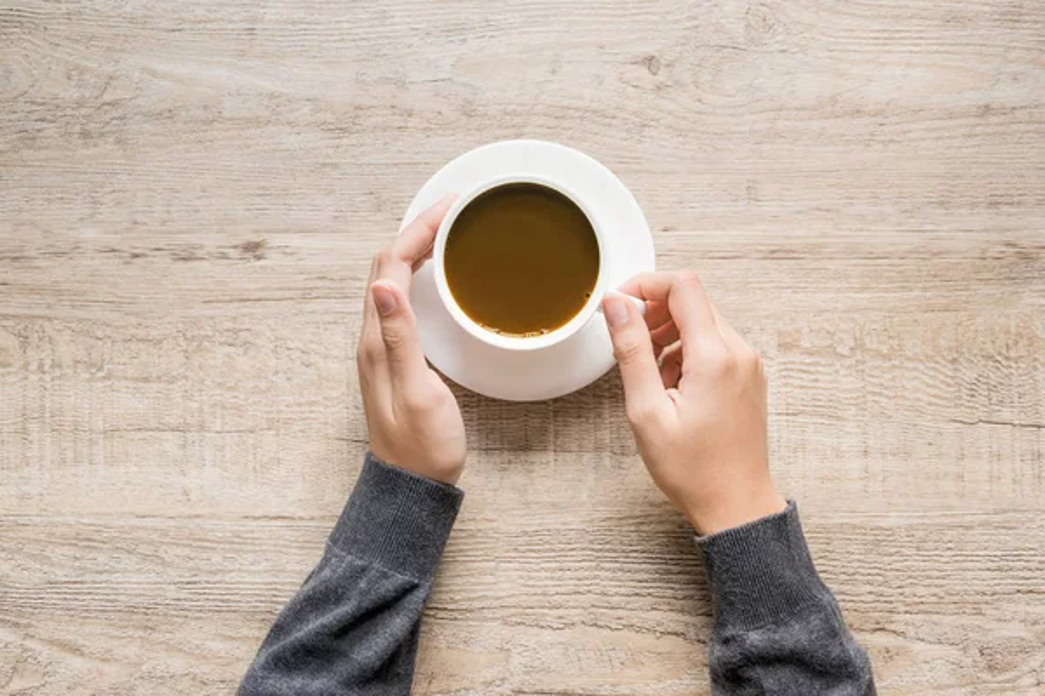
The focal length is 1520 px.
* **the white saucer depth:** 88.2 centimetres
* **Euclidean distance the white saucer near (587, 340) to the white coffee cup near (490, 333):** 6.0 centimetres
* **depth to the white coffee cup:** 86.1 centimetres
* **est. distance the sweater cuff near (760, 571) to the spot at pixel (108, 82):** 49.5 centimetres
